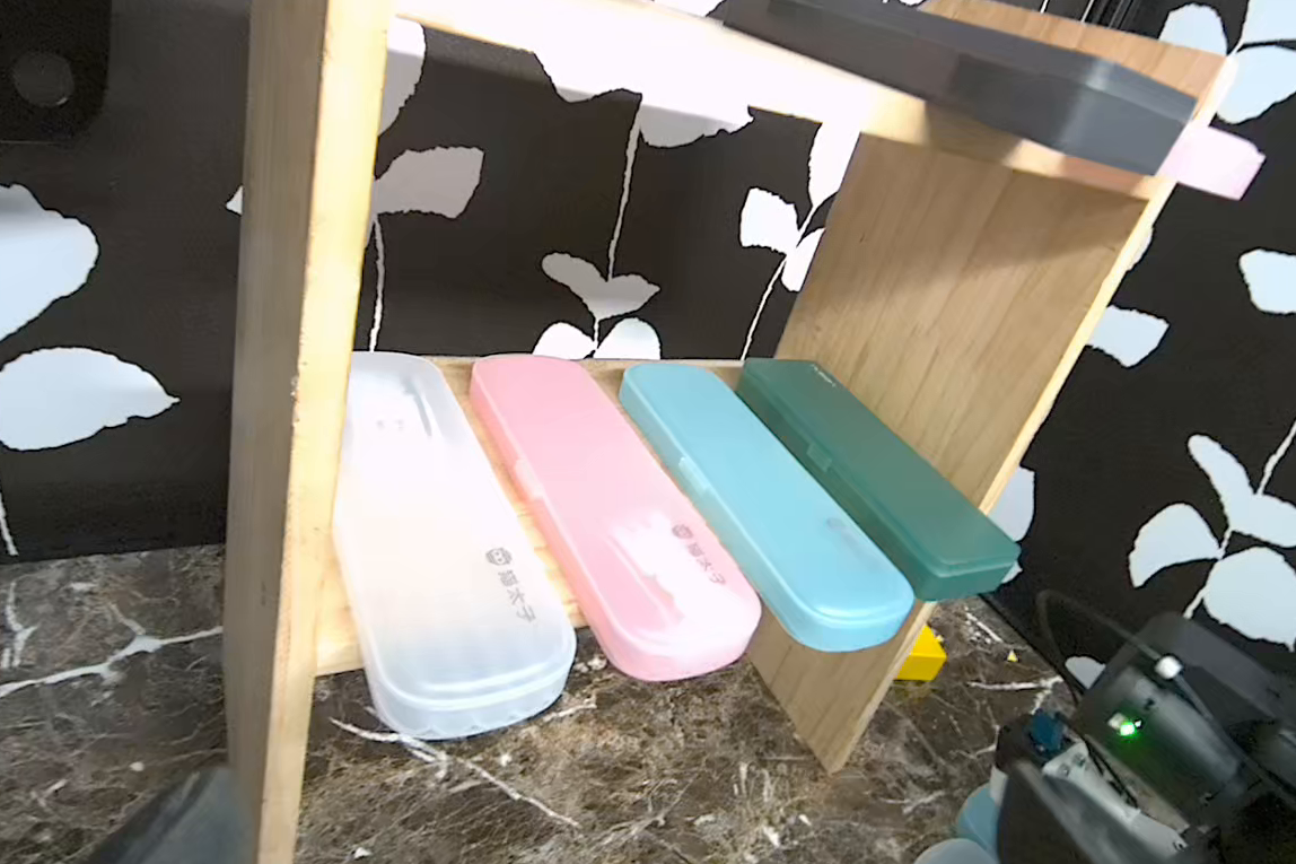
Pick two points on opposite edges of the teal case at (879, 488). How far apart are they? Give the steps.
Actual size ≈ 19.8 cm
Edges: (745, 364), (989, 590)
Size in pixels = √((989 − 745)² + (590 − 364)²) = 333 px
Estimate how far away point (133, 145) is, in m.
0.460
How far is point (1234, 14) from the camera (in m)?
0.697
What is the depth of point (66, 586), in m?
0.510
